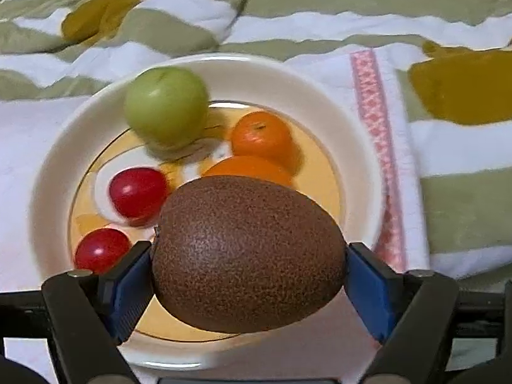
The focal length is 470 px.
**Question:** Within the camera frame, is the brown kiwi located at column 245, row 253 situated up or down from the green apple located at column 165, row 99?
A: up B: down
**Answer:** B

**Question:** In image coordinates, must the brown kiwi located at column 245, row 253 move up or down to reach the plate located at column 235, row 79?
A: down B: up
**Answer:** B

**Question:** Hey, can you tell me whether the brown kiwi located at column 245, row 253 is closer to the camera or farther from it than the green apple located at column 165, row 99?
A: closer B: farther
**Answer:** A

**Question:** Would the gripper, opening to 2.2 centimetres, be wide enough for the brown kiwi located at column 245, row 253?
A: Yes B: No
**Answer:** B

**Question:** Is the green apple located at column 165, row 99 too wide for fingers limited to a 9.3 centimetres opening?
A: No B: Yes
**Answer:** A

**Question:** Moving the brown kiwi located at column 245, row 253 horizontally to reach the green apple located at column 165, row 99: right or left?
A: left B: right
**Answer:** A

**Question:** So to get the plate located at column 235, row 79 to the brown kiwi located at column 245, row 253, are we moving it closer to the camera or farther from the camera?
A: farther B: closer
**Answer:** B

